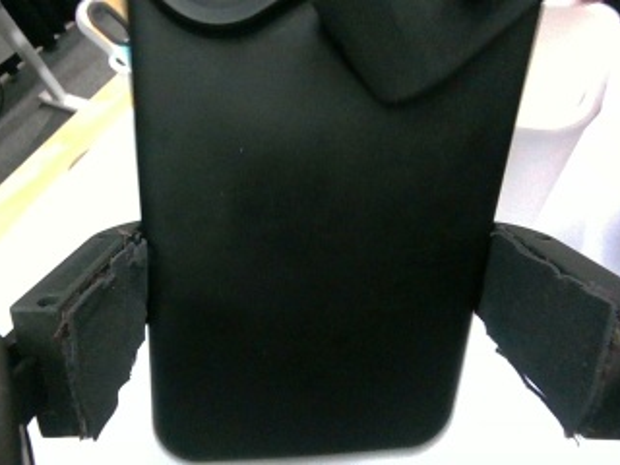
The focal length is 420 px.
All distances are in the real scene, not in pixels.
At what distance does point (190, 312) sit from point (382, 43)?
5.9 centimetres

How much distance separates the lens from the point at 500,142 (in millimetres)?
79

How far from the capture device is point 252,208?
0.08 m

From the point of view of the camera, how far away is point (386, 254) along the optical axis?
84mm

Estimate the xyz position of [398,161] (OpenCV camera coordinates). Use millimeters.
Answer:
(16, -13, 78)

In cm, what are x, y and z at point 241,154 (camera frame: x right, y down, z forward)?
(-1.2, -1.4, 7.5)

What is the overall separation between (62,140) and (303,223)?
0.44 m

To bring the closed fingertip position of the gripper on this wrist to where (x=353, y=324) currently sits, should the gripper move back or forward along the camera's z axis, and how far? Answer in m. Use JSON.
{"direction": "back", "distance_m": 0.027}

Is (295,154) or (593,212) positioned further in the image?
(593,212)

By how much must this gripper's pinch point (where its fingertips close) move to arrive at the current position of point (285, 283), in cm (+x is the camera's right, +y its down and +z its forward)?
(-0.6, 0.3, -3.0)

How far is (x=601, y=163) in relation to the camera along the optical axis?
27.4 centimetres

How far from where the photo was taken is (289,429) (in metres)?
0.09

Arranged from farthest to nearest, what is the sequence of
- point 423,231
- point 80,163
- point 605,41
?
point 80,163, point 605,41, point 423,231

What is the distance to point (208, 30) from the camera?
68 mm

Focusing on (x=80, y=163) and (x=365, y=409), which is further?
(x=80, y=163)

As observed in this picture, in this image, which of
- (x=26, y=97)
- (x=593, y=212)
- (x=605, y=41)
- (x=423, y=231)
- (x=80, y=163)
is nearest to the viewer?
(x=423, y=231)

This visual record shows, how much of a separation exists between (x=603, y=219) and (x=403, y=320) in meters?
0.22

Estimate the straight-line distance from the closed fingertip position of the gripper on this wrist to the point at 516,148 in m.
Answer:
0.12

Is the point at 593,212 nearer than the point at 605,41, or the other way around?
the point at 605,41

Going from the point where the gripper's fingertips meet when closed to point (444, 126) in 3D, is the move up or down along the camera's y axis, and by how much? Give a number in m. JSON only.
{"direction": "up", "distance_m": 0.025}

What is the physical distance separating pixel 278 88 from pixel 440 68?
26 millimetres

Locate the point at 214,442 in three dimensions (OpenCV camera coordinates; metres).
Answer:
(-0.021, 0.047, 0.092)

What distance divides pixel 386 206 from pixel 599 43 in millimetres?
200

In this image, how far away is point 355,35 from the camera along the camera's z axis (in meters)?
0.06

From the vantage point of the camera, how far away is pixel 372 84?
69mm

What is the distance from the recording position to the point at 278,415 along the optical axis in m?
0.09
